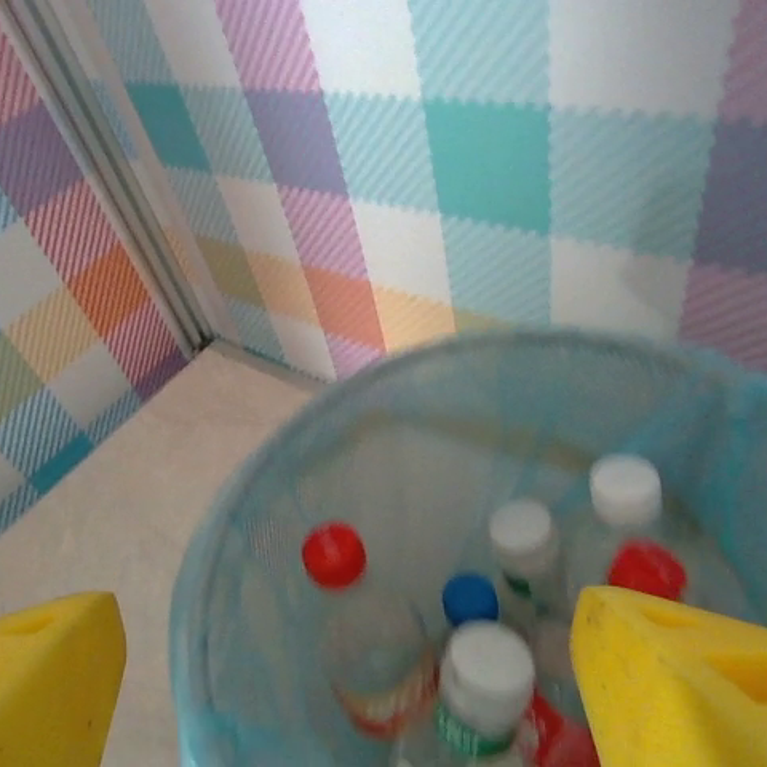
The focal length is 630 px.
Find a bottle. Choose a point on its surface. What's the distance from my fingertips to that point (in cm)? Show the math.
Where the fingertips would meet: at (346, 622), depth ≈ 9.3 cm
Bottle: at (377, 651), depth ≈ 32.1 cm
Forward = object depth - fingertip depth = 32.1 - 9.3 = 22.8 cm
Right of the fingertips ≈ 2.0 cm
Down from the fingertips ≈ 10.1 cm
Total distance = √(forward² + right² + down²) = √(22.8² + 2.0² + 10.1²) = 25.0 cm
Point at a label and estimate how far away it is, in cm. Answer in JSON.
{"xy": [381, 715], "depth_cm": 33.6}
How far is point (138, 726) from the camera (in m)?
0.51
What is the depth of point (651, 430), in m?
0.30
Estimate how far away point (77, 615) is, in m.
0.08
